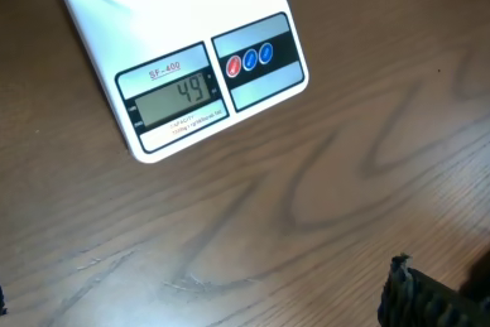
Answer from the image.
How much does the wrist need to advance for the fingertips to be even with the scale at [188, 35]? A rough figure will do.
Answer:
21 centimetres.
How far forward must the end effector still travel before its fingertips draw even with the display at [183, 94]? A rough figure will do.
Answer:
19 centimetres.
